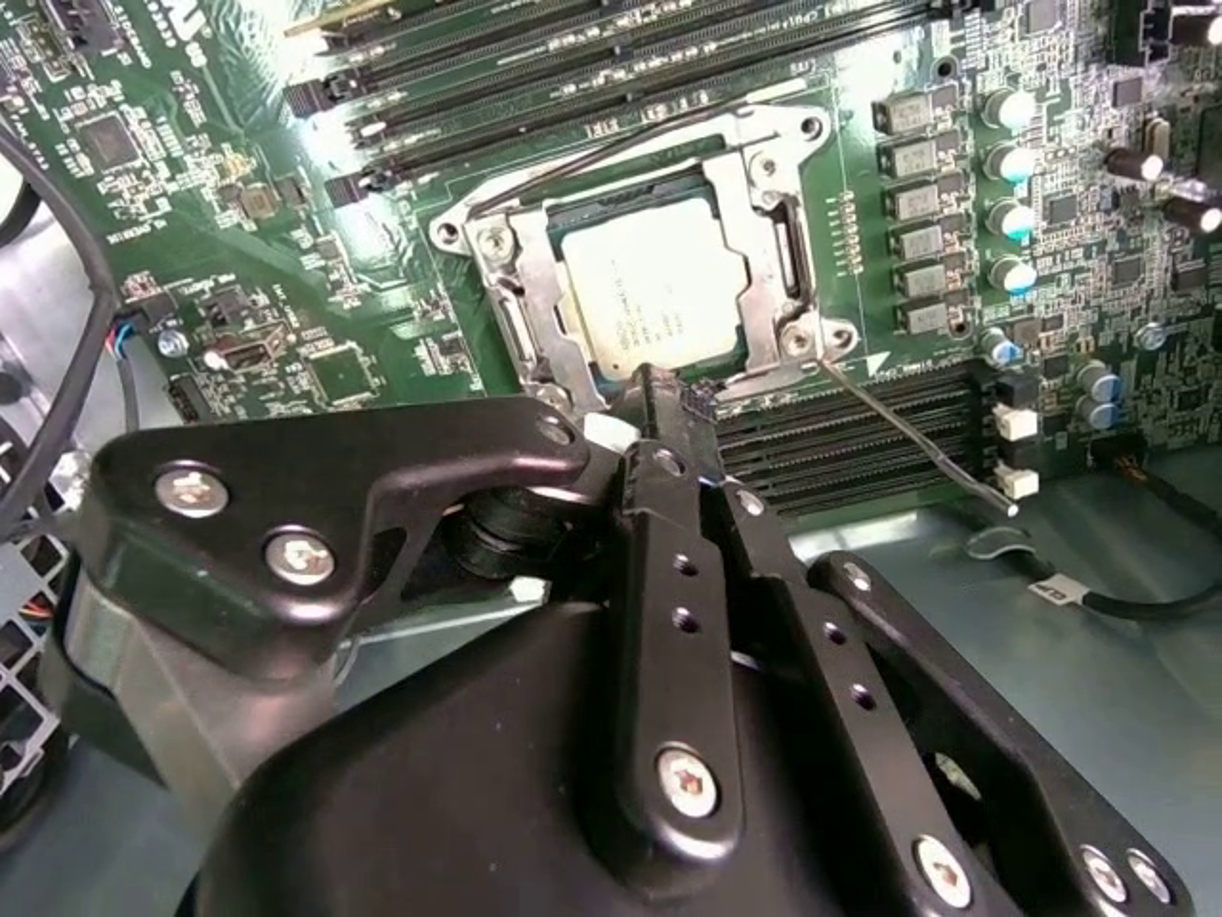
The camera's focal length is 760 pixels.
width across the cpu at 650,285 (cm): 4.3
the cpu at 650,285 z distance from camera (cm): 19.4
